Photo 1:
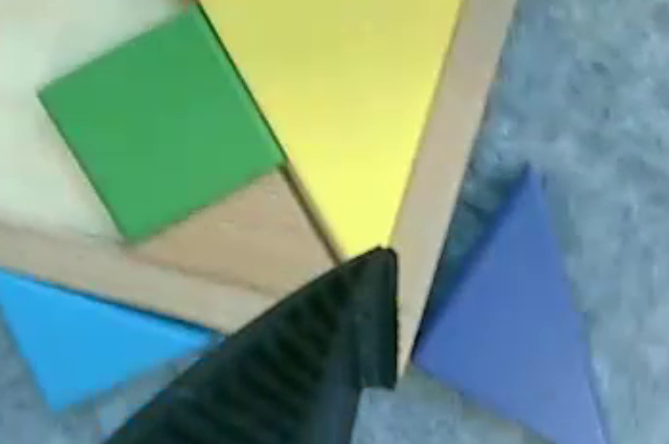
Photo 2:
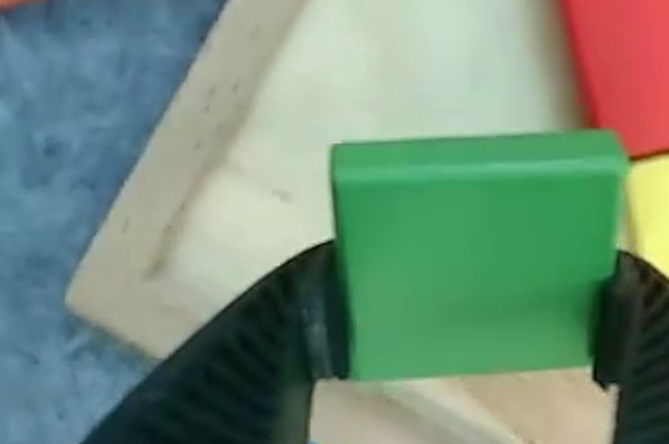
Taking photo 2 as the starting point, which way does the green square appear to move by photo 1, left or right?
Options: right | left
left
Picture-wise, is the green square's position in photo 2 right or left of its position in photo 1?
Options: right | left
right
